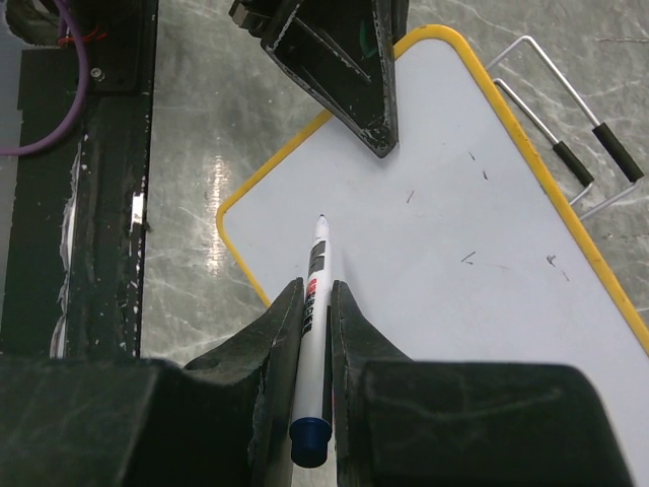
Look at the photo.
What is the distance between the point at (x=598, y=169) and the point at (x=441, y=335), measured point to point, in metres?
Just about 0.319 metres.

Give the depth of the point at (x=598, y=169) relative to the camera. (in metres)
Its depth is about 0.412 metres.

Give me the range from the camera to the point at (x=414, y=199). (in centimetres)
Approximately 21.8 centimetres.

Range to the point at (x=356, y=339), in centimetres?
Looks like 9.2 centimetres.

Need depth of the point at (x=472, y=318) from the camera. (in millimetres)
Estimated at 213 millimetres.

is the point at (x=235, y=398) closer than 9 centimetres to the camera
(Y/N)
Y

